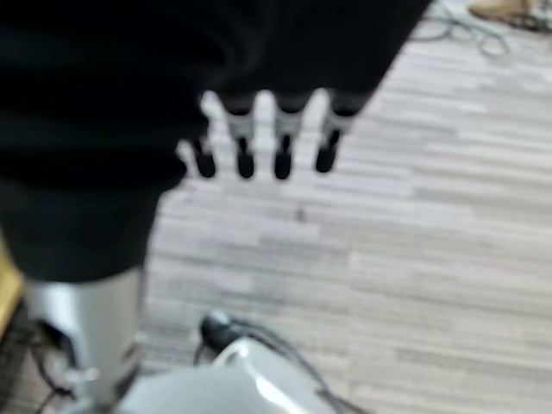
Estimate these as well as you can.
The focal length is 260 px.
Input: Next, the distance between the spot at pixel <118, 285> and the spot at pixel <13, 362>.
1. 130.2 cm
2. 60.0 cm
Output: 2. 60.0 cm
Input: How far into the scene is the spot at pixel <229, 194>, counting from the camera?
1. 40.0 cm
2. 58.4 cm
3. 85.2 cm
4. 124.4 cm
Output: 2. 58.4 cm
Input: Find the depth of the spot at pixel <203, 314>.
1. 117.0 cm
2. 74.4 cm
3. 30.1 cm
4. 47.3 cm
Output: 4. 47.3 cm
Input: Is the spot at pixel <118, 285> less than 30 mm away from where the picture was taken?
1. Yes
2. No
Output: 2. No
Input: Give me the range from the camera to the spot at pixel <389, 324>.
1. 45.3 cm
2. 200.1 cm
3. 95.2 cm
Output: 1. 45.3 cm
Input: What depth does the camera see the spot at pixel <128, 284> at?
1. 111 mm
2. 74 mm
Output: 2. 74 mm
